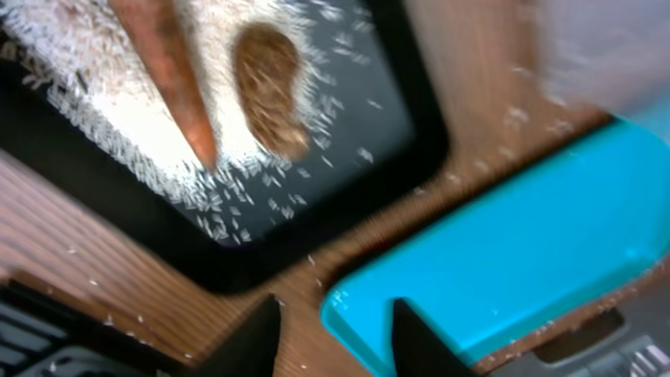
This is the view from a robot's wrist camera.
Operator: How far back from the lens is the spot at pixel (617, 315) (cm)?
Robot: 54.8 centimeters
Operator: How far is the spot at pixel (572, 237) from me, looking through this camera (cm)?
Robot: 38.7 centimeters
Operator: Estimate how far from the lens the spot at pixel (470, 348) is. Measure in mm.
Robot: 480 millimeters
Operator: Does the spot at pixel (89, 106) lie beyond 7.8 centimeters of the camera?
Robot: yes
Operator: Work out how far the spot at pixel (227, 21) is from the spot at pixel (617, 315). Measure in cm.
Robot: 69.9 centimeters
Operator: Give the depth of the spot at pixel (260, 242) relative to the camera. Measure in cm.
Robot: 26.1 centimeters
